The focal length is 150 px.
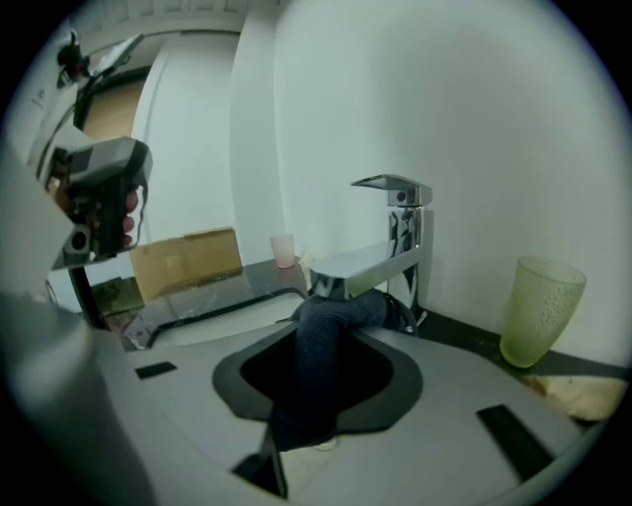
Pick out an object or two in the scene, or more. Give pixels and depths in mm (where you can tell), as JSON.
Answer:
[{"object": "cloth", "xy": [321, 357], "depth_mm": 80}, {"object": "spout", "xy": [360, 268]}]

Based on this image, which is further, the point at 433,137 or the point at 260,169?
the point at 260,169

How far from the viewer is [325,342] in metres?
0.08

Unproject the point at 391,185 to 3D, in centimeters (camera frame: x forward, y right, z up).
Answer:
(11.7, 6.6, 5.7)

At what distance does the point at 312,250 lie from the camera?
494 millimetres

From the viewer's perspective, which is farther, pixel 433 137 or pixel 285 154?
pixel 285 154

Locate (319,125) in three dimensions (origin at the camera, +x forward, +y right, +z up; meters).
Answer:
(0.324, 0.007, 0.330)

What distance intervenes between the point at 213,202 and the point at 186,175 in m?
0.23

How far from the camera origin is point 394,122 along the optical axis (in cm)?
18.0

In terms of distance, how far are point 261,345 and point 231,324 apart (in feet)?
0.78

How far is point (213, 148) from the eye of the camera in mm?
666

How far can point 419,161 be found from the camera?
0.566 feet

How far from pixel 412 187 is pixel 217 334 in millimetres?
360

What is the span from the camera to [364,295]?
0.10 meters

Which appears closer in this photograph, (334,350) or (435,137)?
(334,350)

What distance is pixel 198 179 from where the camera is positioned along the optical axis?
67.1cm

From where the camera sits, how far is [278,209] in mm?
609

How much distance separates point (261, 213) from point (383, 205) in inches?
19.02
